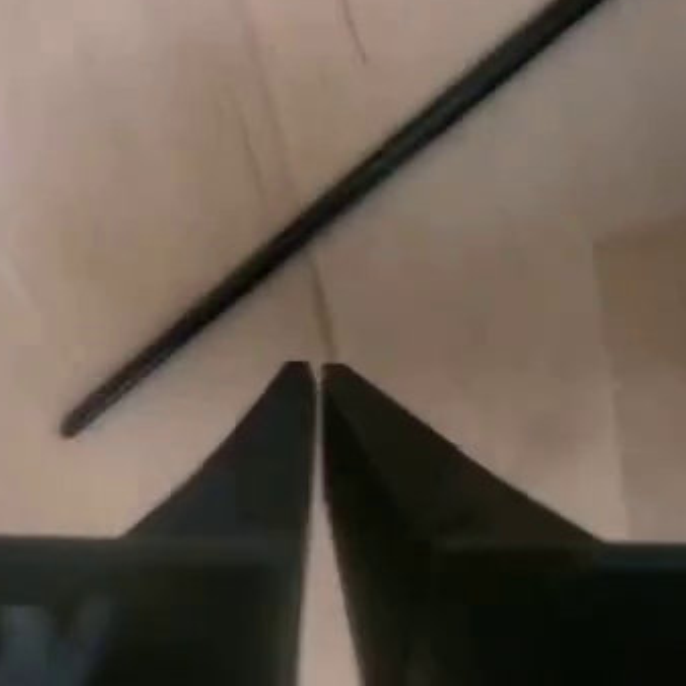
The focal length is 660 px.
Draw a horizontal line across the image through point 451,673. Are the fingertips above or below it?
above
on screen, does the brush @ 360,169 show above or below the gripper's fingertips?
above
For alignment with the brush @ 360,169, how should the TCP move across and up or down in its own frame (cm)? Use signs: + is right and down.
[0.6, -4.1]
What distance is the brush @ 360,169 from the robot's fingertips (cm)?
4.5
